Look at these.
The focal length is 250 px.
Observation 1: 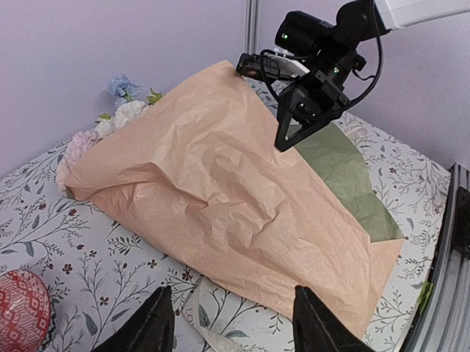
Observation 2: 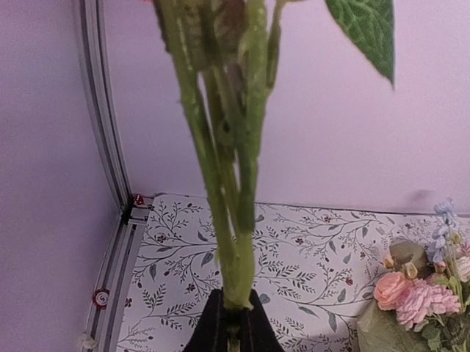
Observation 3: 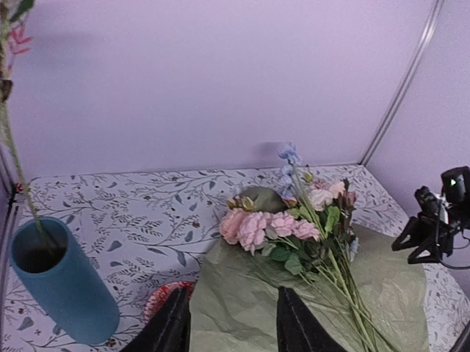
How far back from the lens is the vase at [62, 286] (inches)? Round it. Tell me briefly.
The vase at [62, 286] sits 7 in from the camera.
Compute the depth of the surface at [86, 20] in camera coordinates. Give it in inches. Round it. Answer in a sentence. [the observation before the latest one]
In camera coordinates, the surface at [86, 20] has a depth of 10 in.
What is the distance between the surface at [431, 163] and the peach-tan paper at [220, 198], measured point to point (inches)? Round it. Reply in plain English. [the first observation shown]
Straight-line distance, the surface at [431, 163] to the peach-tan paper at [220, 198]: 21 in.
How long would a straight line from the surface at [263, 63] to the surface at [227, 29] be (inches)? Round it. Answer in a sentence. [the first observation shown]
The segment joining the surface at [263, 63] and the surface at [227, 29] has a length of 20 in.
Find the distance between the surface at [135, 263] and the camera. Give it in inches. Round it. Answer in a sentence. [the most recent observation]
The distance from the camera to the surface at [135, 263] is 16 in.
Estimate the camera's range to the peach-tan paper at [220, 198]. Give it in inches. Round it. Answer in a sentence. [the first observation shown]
The range from the camera to the peach-tan paper at [220, 198] is 12 in.
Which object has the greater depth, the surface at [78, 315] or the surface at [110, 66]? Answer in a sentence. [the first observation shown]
Out of the surface at [78, 315] and the surface at [110, 66], the one further from the camera is the surface at [110, 66].
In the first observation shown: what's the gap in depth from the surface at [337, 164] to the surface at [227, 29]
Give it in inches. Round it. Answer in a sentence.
The depth offset of the surface at [227, 29] relative to the surface at [337, 164] is 11 in.
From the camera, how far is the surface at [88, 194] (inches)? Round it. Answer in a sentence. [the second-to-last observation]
The range from the camera to the surface at [88, 194] is 14 in.
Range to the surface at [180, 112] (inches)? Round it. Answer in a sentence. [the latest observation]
The z-distance from the camera to the surface at [180, 112] is 21 in.
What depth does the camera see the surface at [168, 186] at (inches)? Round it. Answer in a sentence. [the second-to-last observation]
The surface at [168, 186] has a depth from the camera of 19 in.
